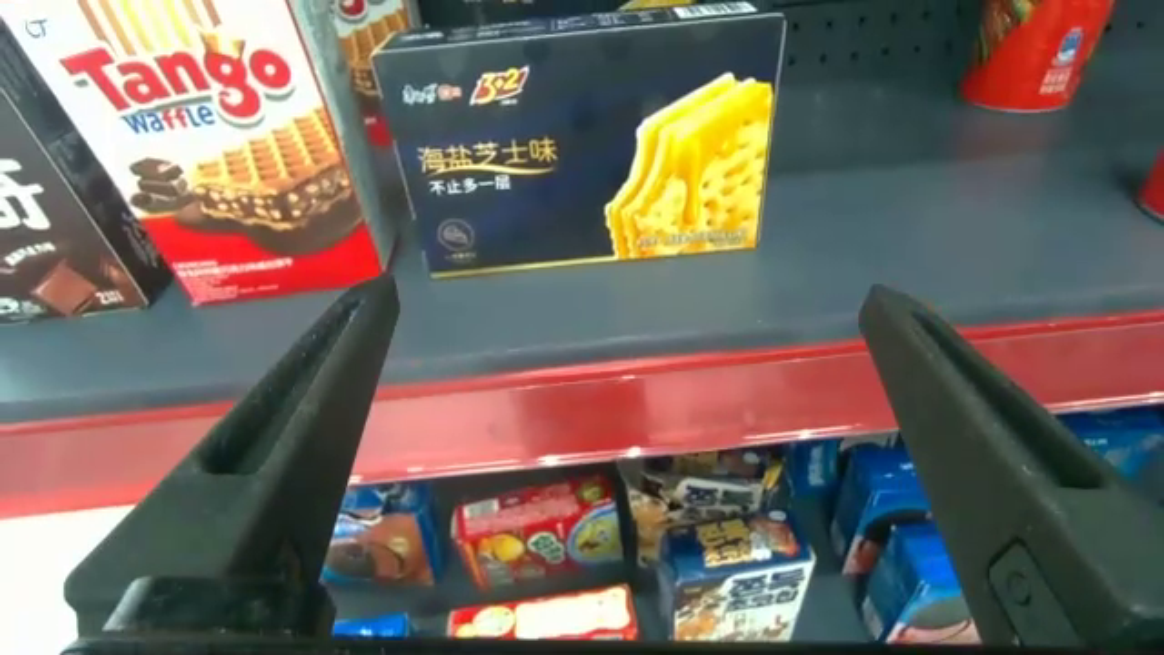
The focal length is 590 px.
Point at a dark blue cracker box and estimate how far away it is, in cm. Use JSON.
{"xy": [582, 146], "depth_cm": 25.2}
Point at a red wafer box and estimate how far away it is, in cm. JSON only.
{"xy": [200, 128], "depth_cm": 22.4}
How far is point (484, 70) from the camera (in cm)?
23.3
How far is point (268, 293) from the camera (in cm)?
27.4
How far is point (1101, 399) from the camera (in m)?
0.245
